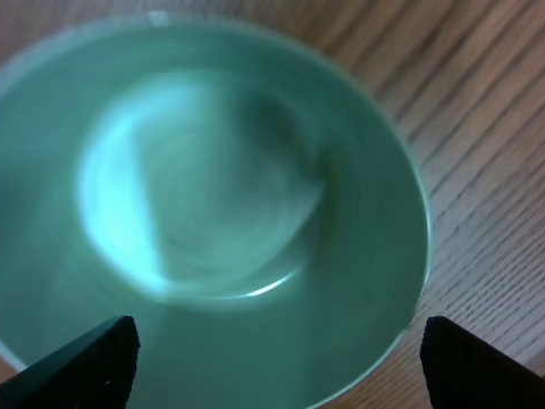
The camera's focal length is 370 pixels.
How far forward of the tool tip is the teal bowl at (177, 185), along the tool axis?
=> It's 50 mm.
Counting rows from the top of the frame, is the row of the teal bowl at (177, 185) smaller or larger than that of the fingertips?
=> The row number is smaller for the teal bowl at (177, 185).
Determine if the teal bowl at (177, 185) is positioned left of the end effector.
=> yes
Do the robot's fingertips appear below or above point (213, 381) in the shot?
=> The robot's fingertips appear above point (213, 381) in the shot.
